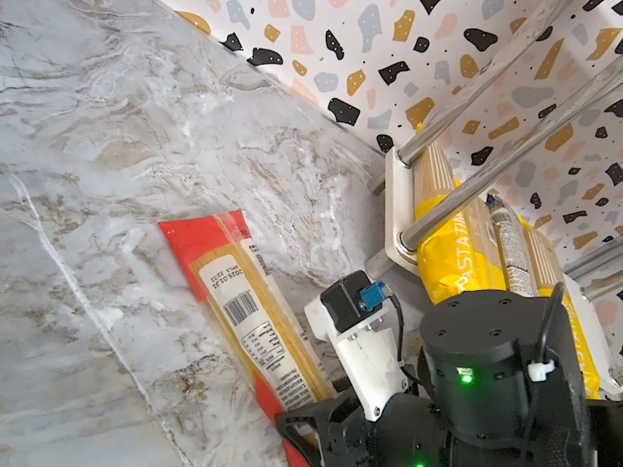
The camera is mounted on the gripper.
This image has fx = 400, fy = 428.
How much greater is the camera distance to the surface at x=148, y=71 than to the surface at x=46, y=331, in cm? Round it. Answer in JSON.
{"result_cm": 21}
Let me know how far beyond the bag at x=244, y=310 the surface at x=151, y=116 sits along the viewing direction. I need it in cm. Round it. Answer in JSON.
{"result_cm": 10}
Depth estimate for the surface at x=47, y=71, please. I need it in cm. Round it. Answer in JSON.
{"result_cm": 41}
Quick one: depth of the surface at x=235, y=3, in cm? Round it. Answer in JSON.
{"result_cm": 60}
Checking: how far is the surface at x=333, y=439 from my camera right now, in cm? Round it. Answer in JSON.
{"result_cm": 25}
